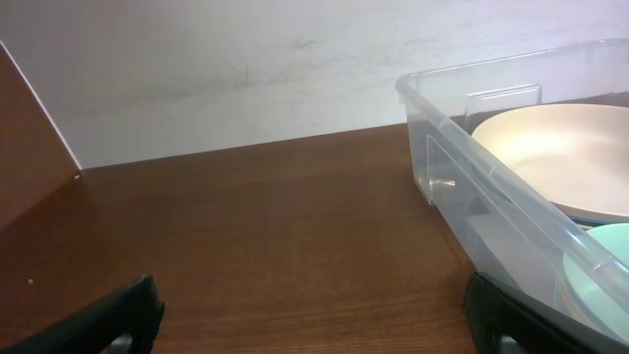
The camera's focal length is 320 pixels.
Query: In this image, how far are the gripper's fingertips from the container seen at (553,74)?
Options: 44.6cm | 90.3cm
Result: 44.6cm
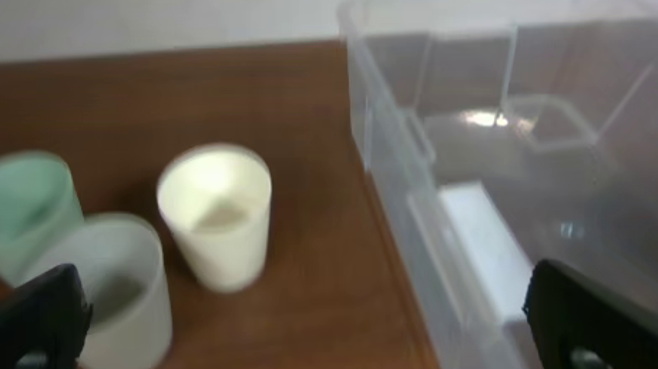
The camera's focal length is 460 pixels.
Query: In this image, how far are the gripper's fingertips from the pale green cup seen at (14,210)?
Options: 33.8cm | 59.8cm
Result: 33.8cm
